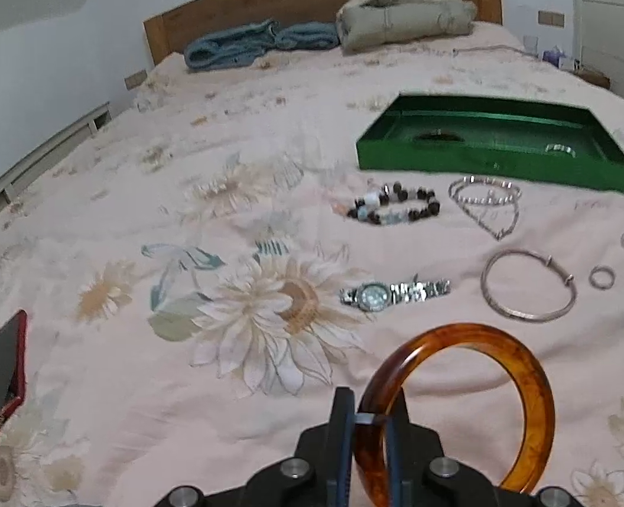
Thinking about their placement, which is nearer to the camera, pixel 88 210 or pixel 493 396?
pixel 493 396

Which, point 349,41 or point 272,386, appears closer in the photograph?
point 272,386

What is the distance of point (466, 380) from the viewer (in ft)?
0.560

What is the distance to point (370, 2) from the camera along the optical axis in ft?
4.109

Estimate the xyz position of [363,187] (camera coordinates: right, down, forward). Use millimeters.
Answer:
(50, -66, 355)

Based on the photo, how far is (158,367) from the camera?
0.222 meters

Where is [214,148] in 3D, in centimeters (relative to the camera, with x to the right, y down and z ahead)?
(-16.8, -17.9, 58.1)

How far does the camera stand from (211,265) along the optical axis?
300mm

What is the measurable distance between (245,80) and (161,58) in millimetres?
920

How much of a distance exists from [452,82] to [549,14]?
150.7cm

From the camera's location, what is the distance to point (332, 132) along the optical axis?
1.661ft

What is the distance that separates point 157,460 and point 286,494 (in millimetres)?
152

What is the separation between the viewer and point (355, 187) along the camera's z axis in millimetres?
355

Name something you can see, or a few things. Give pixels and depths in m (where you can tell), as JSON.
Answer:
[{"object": "fur-trimmed jacket", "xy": [405, 16], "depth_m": 1.143}, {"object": "thin silver bangle", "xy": [529, 288]}, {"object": "red-cased phone", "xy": [6, 358]}, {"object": "amber bangle", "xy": [529, 376]}, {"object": "watch", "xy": [393, 293], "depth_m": 0.234}, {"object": "floral bedspread", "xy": [198, 258], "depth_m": 0.315}]

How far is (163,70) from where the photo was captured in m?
1.507

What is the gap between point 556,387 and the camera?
151mm

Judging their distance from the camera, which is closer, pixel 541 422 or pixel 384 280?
pixel 541 422

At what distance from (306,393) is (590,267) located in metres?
0.219
